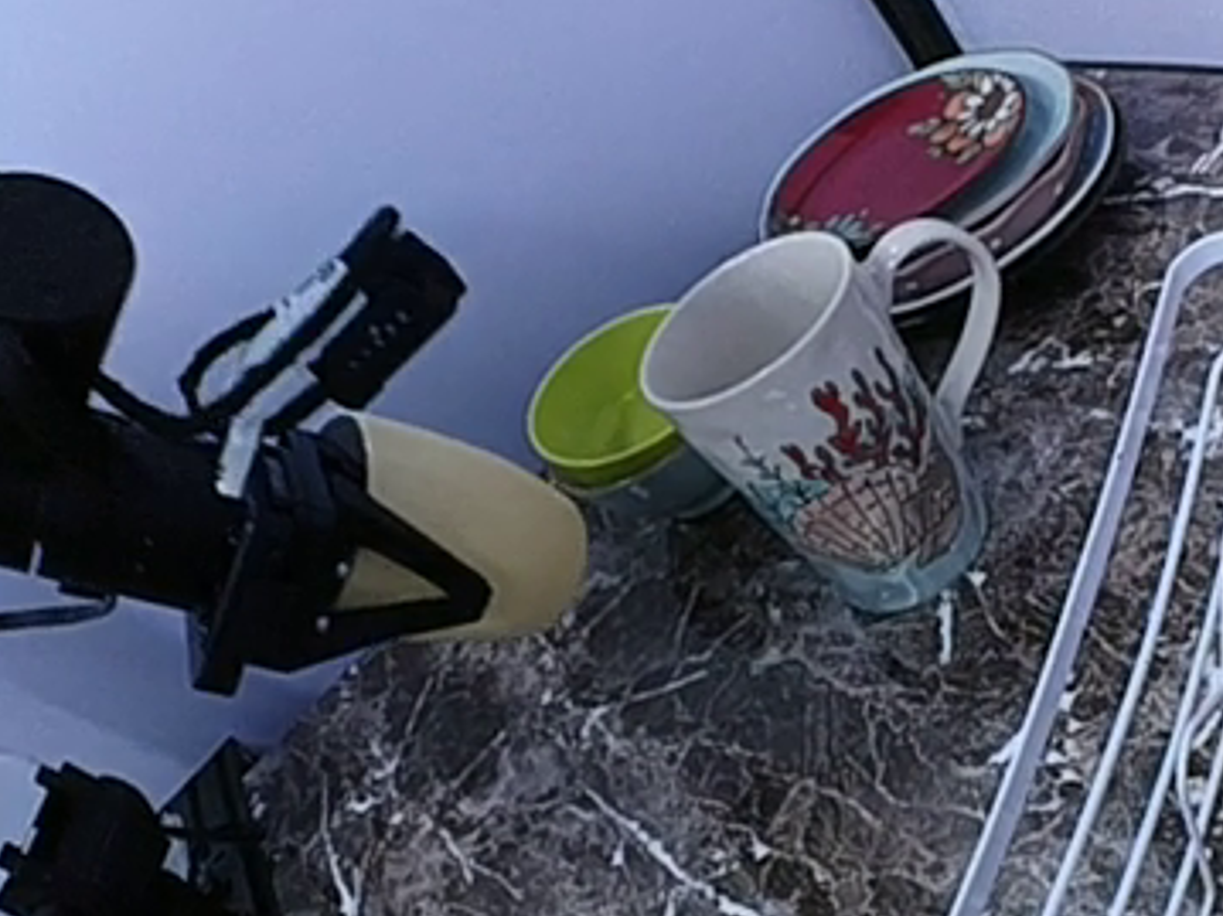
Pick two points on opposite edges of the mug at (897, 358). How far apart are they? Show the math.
True span ≈ 13.4 cm
Endpoints: (753, 506), (994, 260)
Span in the image = √((994 - 753)² + (506 - 260)²) = 344 px
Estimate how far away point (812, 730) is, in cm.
46.0
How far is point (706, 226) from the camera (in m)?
0.802
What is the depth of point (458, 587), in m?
0.402
